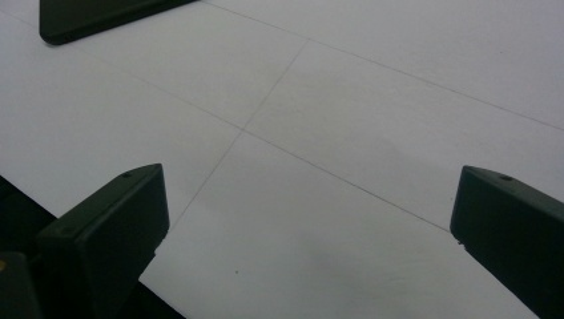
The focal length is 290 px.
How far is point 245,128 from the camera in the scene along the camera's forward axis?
0.199 meters

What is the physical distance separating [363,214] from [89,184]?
17.8 cm

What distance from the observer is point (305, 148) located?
18.9cm

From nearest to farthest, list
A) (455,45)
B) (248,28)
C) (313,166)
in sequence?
(313,166), (455,45), (248,28)

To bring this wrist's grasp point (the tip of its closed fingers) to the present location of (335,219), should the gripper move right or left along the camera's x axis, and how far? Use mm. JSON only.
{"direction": "right", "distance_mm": 23}

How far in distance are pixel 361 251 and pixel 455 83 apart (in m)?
0.134

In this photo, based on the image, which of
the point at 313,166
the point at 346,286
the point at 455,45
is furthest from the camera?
the point at 455,45

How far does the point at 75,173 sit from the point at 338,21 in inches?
8.86

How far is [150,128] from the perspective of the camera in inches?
8.10

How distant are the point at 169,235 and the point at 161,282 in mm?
26

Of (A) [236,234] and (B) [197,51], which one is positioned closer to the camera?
(A) [236,234]

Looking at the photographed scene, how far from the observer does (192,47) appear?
0.235 meters

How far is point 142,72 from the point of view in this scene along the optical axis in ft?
0.748

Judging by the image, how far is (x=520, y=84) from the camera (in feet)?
0.632

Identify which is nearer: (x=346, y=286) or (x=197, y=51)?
(x=346, y=286)

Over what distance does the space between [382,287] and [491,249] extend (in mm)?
85

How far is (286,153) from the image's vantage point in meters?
0.188

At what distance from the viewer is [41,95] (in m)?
0.227

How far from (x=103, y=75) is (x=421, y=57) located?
0.246 metres

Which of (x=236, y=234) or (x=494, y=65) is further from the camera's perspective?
(x=494, y=65)

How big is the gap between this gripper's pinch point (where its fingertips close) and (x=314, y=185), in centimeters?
6.7

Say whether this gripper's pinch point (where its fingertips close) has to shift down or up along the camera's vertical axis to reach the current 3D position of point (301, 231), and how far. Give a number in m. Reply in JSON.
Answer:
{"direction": "down", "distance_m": 0.036}

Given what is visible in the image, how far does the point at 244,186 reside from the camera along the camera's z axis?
0.595ft

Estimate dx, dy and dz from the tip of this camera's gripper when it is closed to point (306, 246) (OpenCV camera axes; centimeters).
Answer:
(0.5, 4.3, 5.1)

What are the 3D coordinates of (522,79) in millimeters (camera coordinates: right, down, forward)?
(163, -54, 194)

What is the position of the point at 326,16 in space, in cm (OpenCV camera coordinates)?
(3.7, -11.7, 23.5)

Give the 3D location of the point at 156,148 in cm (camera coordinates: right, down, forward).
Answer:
(-8.6, -0.8, 19.8)
